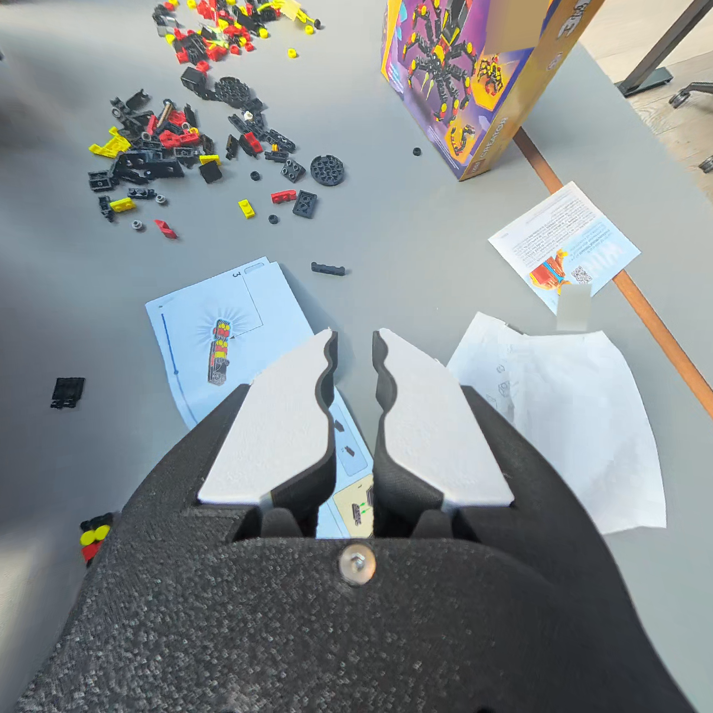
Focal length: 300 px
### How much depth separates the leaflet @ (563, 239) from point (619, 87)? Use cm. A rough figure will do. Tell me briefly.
115 cm farther.

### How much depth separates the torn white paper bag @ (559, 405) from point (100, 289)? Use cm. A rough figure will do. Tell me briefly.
3 cm farther.

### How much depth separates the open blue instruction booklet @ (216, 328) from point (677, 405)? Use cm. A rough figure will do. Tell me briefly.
5 cm farther.

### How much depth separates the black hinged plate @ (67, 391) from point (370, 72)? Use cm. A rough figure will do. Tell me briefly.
11 cm farther.

